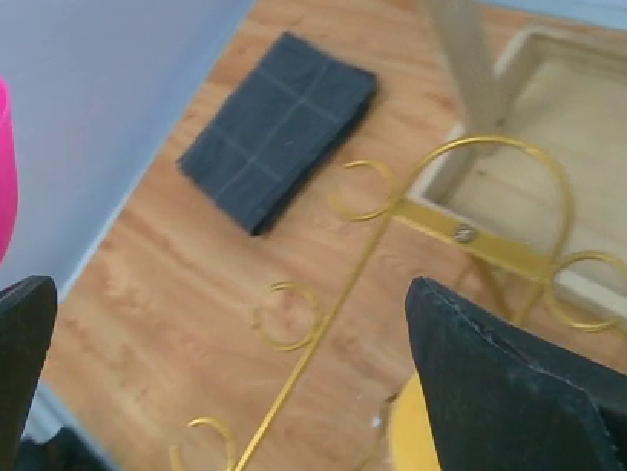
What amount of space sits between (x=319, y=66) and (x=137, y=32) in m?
0.282

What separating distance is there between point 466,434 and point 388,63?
68.8 centimetres

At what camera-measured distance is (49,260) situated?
871 mm

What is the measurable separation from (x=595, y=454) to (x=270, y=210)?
64.7 cm

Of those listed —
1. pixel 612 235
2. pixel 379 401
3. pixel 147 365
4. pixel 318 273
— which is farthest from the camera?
pixel 147 365

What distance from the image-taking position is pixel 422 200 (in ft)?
2.008

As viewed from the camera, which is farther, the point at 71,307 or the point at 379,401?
the point at 71,307

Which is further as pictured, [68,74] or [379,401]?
[68,74]

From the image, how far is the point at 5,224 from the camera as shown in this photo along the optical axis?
233 millimetres

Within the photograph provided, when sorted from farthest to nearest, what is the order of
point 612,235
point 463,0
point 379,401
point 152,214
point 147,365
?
point 152,214 → point 147,365 → point 379,401 → point 612,235 → point 463,0

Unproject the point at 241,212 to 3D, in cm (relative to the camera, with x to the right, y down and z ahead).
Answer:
(-8.9, -2.8, 72.3)

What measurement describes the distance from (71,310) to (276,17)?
1.703 feet

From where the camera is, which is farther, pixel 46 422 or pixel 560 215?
pixel 46 422

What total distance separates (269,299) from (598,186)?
1.192 feet

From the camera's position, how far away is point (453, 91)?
0.542 m

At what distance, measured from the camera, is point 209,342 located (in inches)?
28.20

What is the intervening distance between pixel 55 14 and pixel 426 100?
47.8cm

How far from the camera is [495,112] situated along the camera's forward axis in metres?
0.612

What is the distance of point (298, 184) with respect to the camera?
28.50 inches

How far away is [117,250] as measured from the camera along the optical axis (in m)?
0.832

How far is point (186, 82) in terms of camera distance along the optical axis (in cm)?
89.8

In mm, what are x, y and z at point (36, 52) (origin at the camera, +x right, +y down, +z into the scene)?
(-356, -234, 725)

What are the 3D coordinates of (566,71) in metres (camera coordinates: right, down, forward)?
(0.264, -0.173, 0.646)
